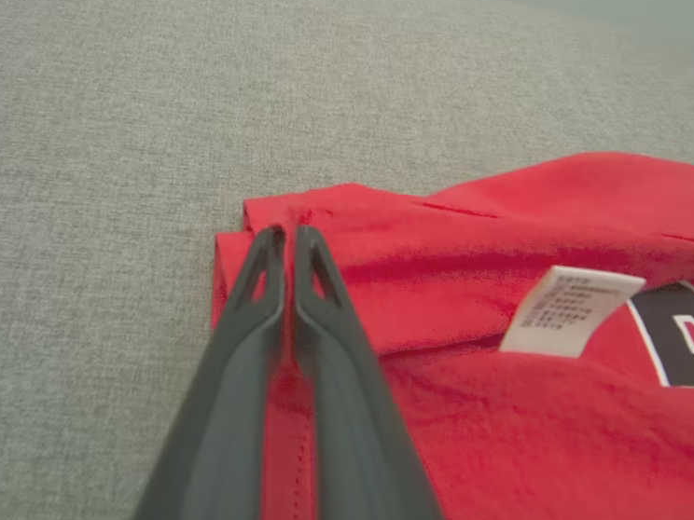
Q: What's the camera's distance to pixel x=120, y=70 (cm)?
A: About 17.9 centimeters.
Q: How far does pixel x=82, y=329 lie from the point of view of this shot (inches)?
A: Looks like 4.7 inches.
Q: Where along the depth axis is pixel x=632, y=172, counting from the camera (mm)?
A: 210 millimeters from the camera.
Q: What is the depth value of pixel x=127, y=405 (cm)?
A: 11.4 centimeters or so.
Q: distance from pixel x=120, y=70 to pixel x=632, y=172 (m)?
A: Straight line: 0.223 meters.
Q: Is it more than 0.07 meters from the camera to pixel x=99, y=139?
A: Yes.
